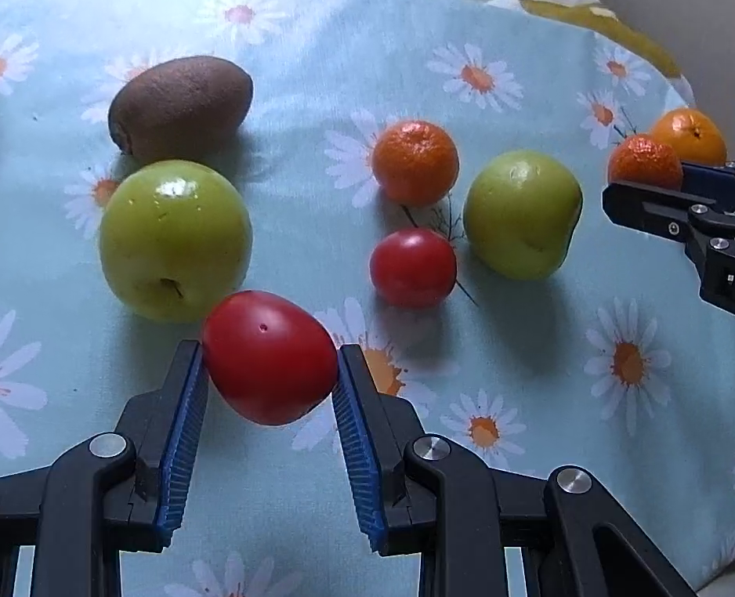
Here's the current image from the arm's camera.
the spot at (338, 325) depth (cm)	18.6
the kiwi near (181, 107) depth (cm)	16.7
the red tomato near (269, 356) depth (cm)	10.4
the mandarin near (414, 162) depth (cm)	18.8
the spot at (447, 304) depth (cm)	20.1
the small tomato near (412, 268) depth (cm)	17.7
